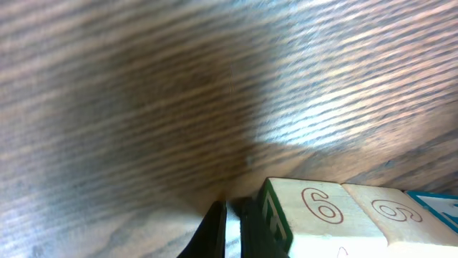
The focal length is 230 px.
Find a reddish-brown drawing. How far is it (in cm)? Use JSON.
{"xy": [330, 214], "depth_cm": 7.6}
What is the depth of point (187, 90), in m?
0.075
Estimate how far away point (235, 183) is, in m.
0.091
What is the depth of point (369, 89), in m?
0.080
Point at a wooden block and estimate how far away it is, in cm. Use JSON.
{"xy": [322, 226], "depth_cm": 7.1}
